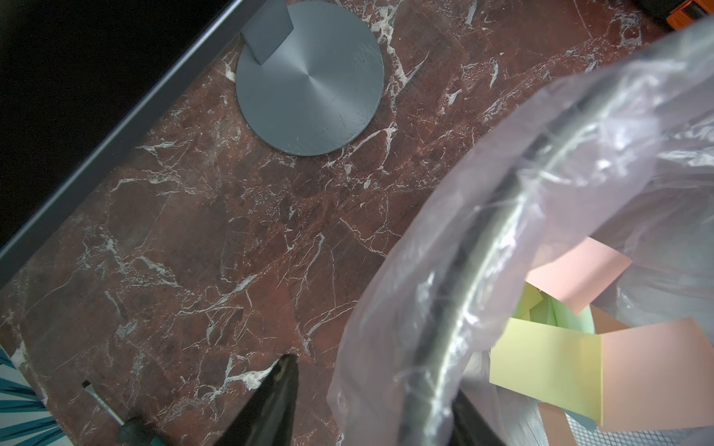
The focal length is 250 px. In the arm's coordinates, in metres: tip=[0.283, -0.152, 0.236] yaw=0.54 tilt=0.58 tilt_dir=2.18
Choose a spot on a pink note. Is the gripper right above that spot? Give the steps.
Pink note: pixel (584, 271)
Where the gripper would land: (364, 285)
Offset right in the image ≈ 0.163 m
Offset up in the image ≈ 0.025 m
Image right, in the arm's axes = (cos(yaw), sin(yaw)) = (cos(0.54), sin(0.54)) = (0.858, 0.514)
Image up, in the arm's axes = (-sin(yaw), cos(yaw)) = (-0.514, 0.858)
Move = offset right * image right + offset up * image up = 0.163 * (0.858, 0.514) + 0.025 * (-0.514, 0.858) = (0.127, 0.105) m
Goal = tip + move = (0.283, -0.152) + (0.127, 0.105) = (0.410, -0.047) m
Distance to move = sqrt(0.127^2 + 0.105^2) = 0.165 m
Lined up (within 0.02 m)? 0.165 >= 0.02, so no
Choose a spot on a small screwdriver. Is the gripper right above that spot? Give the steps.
Small screwdriver: pixel (130, 428)
Where the gripper would land: (364, 285)
Offset right in the image ≈ -0.285 m
Offset up in the image ≈ -0.160 m
Image right, in the arm's axes = (cos(yaw), sin(yaw)) = (cos(0.54), sin(0.54)) = (0.858, 0.514)
Image up, in the arm's axes = (-sin(yaw), cos(yaw)) = (-0.514, 0.858)
Move = offset right * image right + offset up * image up = -0.285 * (0.858, 0.514) + (-0.160) * (-0.514, 0.858) = (-0.162, -0.284) m
Goal = tip + move = (0.283, -0.152) + (-0.162, -0.284) = (0.121, -0.436) m
Distance to move = sqrt((-0.162)^2 + (-0.284)^2) = 0.327 m
Lined up (within 0.02 m)? 0.327 >= 0.02, so no
